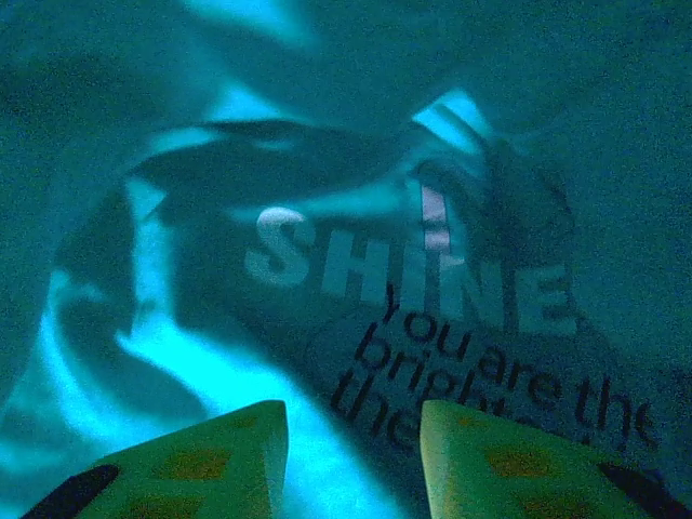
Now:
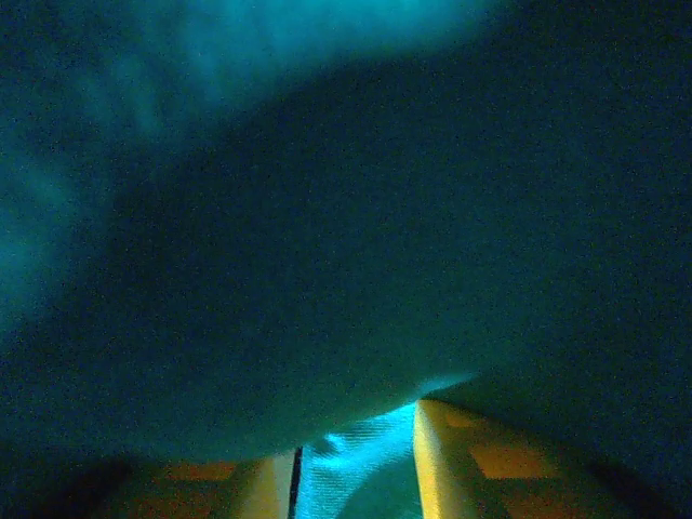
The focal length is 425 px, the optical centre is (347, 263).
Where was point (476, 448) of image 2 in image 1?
on the gripper
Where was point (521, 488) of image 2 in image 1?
on the gripper
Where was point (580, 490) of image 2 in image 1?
on the gripper
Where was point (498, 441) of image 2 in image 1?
on the gripper
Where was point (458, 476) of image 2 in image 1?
on the gripper
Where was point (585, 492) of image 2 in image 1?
on the gripper
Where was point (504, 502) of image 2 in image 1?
on the gripper
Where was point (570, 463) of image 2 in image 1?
on the gripper
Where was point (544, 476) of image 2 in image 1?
on the gripper
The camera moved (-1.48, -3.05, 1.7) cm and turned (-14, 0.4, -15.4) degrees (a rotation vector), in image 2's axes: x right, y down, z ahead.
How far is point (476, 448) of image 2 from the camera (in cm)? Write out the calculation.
In image 1: it moves with the camera, so can't triangulate
Estimated depth ~ 6.9 cm
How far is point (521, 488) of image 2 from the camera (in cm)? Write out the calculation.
In image 1: it moves with the camera, so can't triangulate
Estimated depth ~ 5.8 cm
